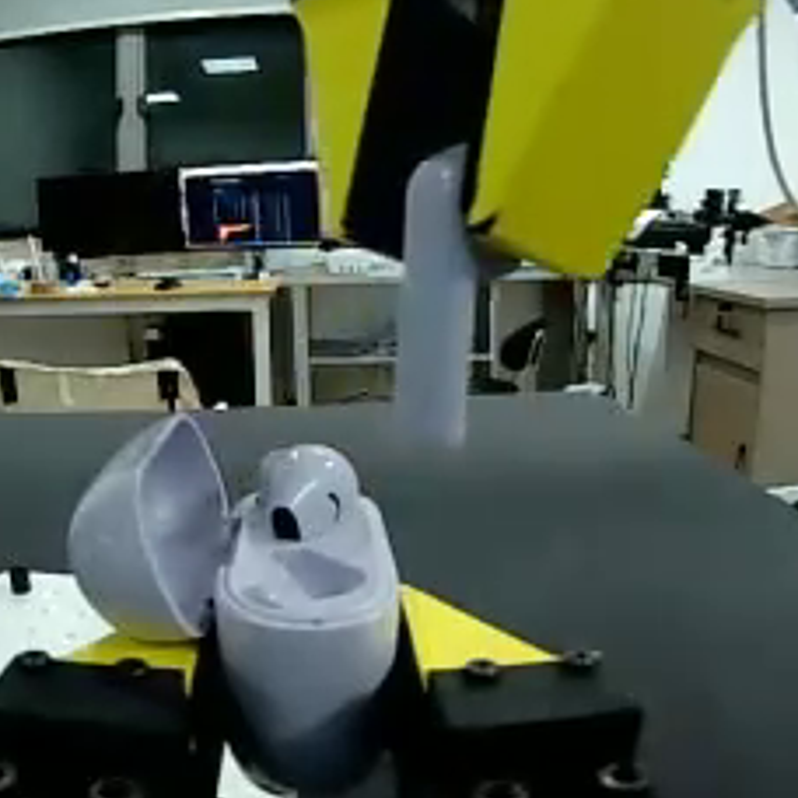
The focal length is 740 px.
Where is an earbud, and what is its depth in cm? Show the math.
Pixel: (309, 491)
Edges: (260, 493), (358, 493)
Size in pixels = 358 - 260 = 98 px
Real size ~ 1.4 cm
Depth = focal length * real size / size in pixels = 740 * 1.4 / 98 = 10.6 cm
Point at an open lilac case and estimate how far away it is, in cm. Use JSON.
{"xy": [292, 579], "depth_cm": 9.1}
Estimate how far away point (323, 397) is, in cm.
265.3
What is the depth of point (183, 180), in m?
2.684
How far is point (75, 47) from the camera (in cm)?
299.9
